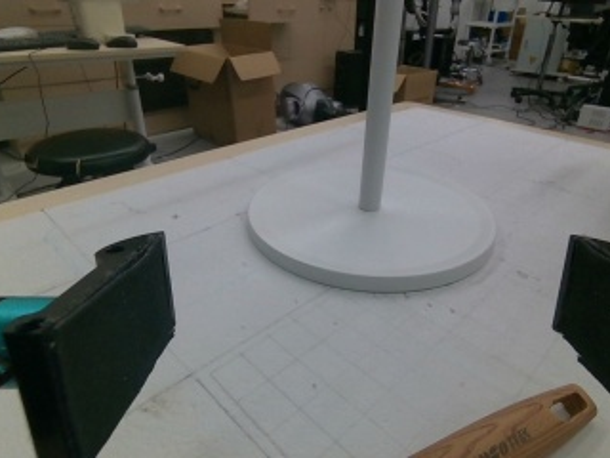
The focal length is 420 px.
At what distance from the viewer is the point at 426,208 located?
0.357 meters

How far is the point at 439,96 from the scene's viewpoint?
3773 mm

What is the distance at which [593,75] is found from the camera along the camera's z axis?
12.235 feet

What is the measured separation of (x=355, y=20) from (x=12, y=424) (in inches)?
144.55

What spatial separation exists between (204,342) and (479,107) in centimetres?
365.8

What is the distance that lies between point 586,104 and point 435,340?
12.401 feet

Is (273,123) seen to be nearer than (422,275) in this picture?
No

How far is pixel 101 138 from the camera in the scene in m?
1.213

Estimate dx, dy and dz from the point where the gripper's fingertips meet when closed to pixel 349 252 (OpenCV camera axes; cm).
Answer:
(1.8, 1.0, 18.2)

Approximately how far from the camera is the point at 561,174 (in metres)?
0.459

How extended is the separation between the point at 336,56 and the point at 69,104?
6.912 feet

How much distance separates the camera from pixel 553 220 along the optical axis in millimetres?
363

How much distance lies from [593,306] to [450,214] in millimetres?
280

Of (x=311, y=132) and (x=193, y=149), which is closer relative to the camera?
(x=311, y=132)

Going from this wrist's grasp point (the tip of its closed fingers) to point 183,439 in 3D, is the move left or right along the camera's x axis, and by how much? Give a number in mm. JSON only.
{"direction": "left", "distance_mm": 68}

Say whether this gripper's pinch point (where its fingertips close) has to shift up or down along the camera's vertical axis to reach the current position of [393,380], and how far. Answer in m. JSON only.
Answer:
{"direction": "down", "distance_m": 0.071}

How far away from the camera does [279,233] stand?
0.318 m

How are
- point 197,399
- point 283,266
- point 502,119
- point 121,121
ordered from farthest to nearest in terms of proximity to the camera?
point 502,119 > point 121,121 > point 283,266 > point 197,399

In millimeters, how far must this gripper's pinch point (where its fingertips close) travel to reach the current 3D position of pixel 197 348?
151

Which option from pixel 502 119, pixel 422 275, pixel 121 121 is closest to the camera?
pixel 422 275

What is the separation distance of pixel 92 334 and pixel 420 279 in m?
0.236

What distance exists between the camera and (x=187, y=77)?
8.101 ft

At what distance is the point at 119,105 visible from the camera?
1898 millimetres

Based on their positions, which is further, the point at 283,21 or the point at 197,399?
the point at 283,21

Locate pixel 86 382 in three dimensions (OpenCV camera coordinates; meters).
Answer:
(-0.032, 0.023, 0.062)

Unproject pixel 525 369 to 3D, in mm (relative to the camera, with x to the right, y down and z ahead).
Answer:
(118, 75, 216)

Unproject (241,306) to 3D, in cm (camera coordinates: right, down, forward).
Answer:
(-4.0, 4.9, 26.2)
